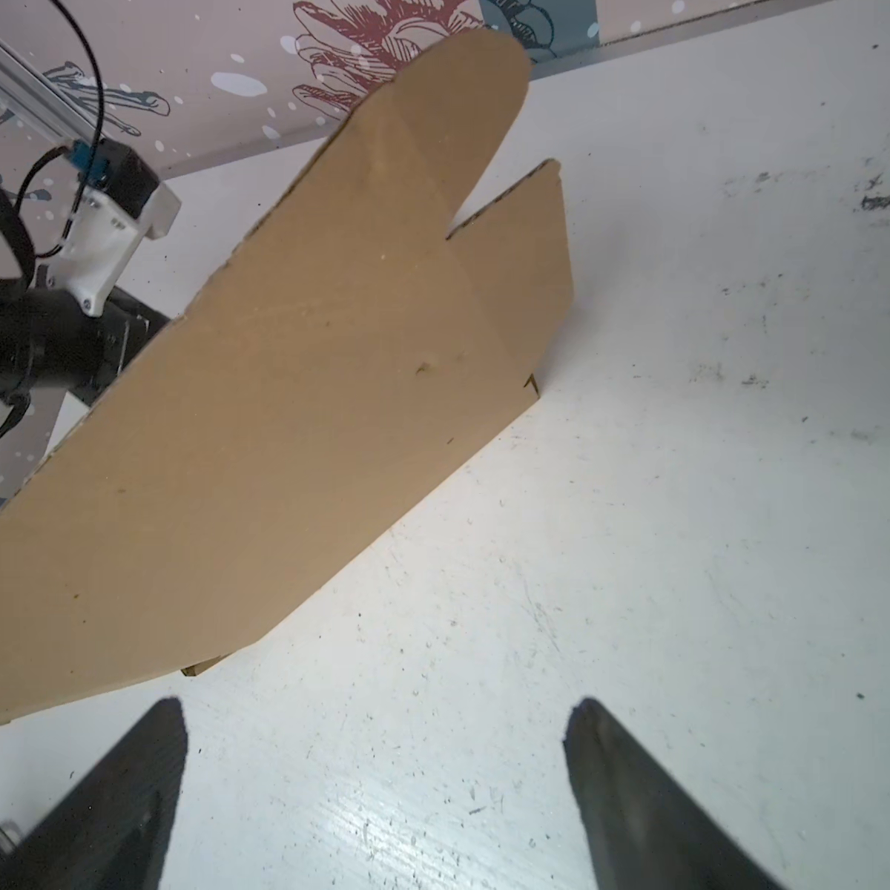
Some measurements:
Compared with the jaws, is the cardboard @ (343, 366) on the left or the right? Left.
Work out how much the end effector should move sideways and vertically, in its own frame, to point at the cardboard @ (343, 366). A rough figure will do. Left by 1 centimeter, up by 2 centimeters.
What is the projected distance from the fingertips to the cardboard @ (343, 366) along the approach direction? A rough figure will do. 13 centimeters.
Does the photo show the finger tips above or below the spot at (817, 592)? In the photo, the finger tips are below the spot at (817, 592).
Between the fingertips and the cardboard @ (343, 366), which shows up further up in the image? The cardboard @ (343, 366) is further up in the image.
